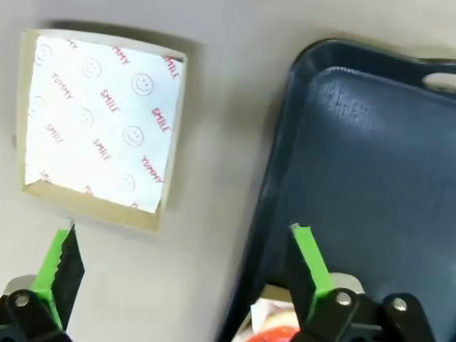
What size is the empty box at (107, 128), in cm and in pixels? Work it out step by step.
Real size ≈ 13.3 cm
Edges: (17, 114), (176, 140)
Size in the image = sqrt((176 - 17)^2 + (140 - 114)^2) = 161 px
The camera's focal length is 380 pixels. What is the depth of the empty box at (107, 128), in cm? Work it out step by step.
Depth = focal length * real size / size in the image = 380 * 13.3 / 161 = 31.4 cm
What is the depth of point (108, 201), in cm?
32.4
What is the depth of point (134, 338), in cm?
38.5
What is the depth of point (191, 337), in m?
0.364
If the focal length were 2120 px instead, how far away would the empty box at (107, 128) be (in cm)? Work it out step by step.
Depth = focal length * real size / size in the image = 2120 * 13.3 / 161 = 175.1 cm
